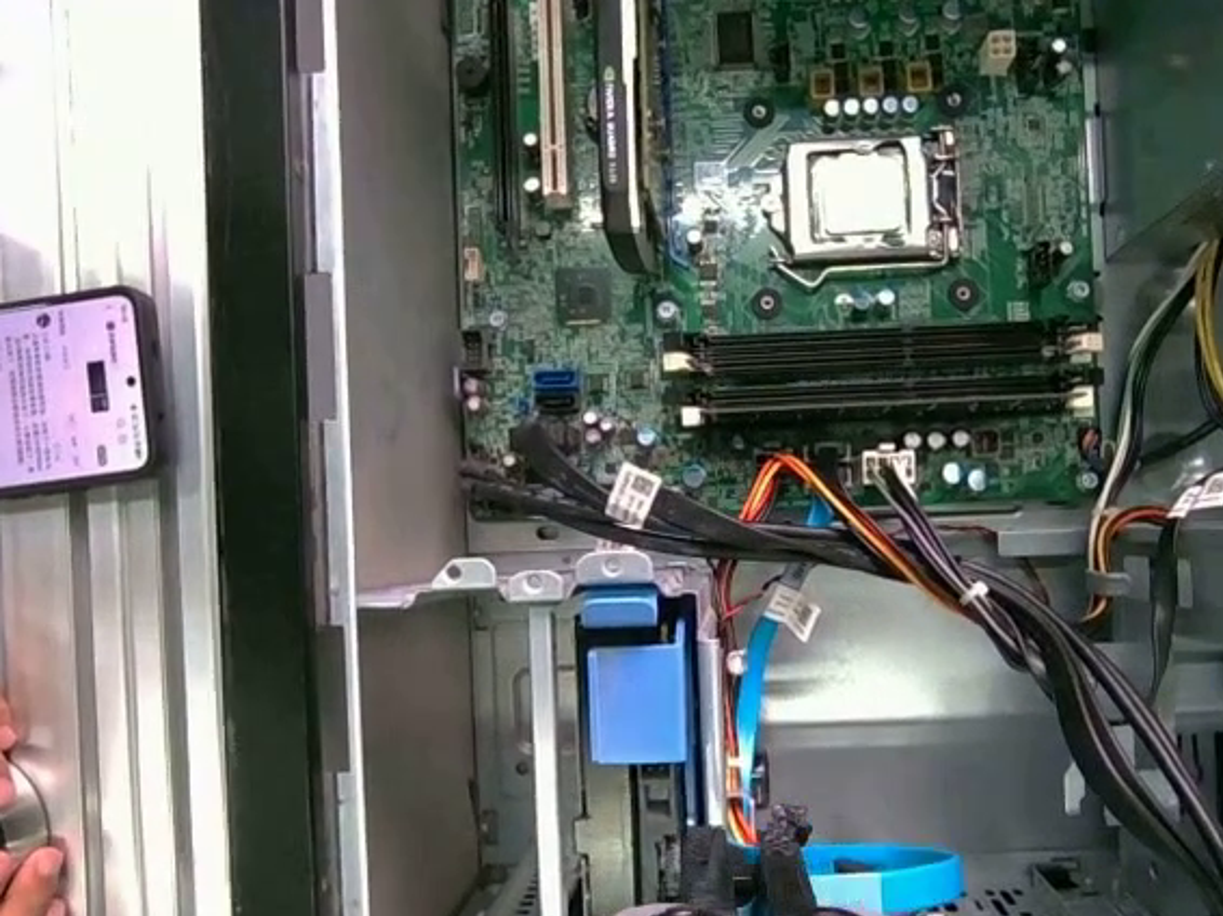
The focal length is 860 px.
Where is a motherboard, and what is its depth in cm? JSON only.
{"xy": [765, 225], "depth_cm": 33.0}
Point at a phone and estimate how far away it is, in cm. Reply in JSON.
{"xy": [78, 355], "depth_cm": 34.7}
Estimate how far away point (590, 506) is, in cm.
27.3
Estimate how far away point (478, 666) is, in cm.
34.8
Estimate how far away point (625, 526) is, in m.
0.270
